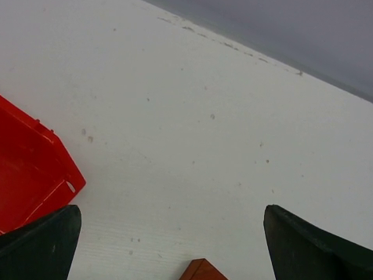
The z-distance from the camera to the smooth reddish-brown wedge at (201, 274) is 0.336 meters.
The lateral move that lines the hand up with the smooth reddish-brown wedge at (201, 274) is 0.025 meters to the right.
